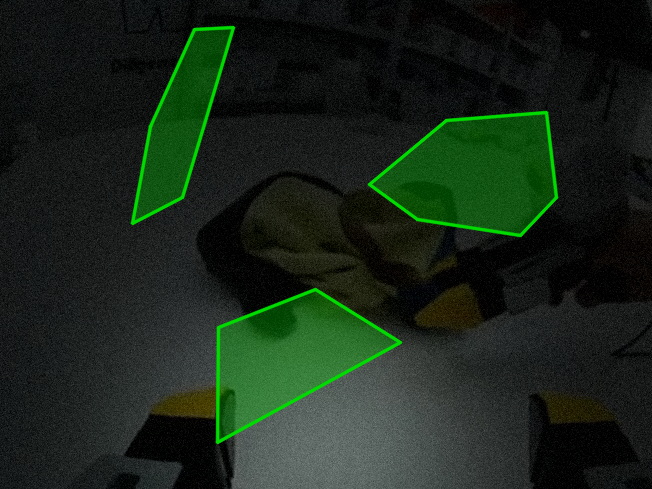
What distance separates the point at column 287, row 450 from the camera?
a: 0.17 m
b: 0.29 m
a: 0.17 m
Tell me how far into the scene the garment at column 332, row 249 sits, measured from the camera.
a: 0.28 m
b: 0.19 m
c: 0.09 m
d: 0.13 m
a: 0.28 m
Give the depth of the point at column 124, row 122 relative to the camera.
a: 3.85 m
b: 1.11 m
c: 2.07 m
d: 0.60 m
c: 2.07 m
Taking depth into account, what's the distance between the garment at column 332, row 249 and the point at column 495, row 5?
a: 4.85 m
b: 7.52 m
a: 4.85 m
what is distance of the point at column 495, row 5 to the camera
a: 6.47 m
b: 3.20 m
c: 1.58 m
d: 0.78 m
b: 3.20 m
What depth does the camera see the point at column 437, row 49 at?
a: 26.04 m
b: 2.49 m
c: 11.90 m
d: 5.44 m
b: 2.49 m
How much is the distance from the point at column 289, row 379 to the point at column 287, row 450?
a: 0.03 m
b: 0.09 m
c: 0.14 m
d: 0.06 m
d: 0.06 m
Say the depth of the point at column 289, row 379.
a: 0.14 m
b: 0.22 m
b: 0.22 m
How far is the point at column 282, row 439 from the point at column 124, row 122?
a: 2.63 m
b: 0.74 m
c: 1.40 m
a: 2.63 m
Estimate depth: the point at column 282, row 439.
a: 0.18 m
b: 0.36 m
a: 0.18 m
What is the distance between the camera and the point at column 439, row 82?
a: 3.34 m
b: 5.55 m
a: 3.34 m
